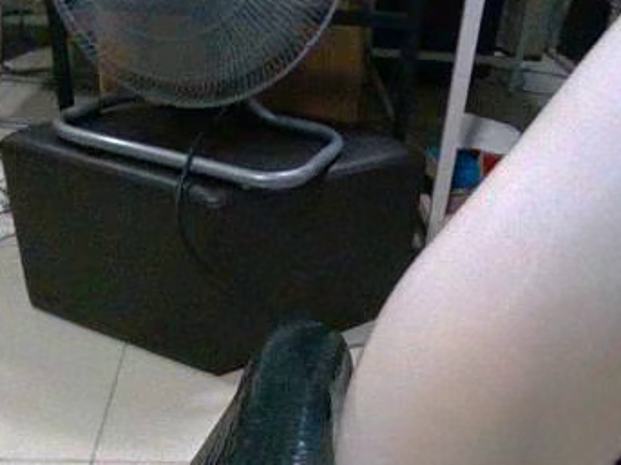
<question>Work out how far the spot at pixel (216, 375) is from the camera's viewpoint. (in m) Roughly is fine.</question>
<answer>1.04m</answer>
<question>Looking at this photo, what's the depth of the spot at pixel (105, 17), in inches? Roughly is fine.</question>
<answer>37in</answer>
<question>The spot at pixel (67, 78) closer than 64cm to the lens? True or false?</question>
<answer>false</answer>
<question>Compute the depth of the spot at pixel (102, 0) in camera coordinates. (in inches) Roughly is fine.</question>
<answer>37in</answer>
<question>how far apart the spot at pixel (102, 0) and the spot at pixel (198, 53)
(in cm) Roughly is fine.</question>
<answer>14cm</answer>
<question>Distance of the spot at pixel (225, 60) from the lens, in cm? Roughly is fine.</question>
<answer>91cm</answer>
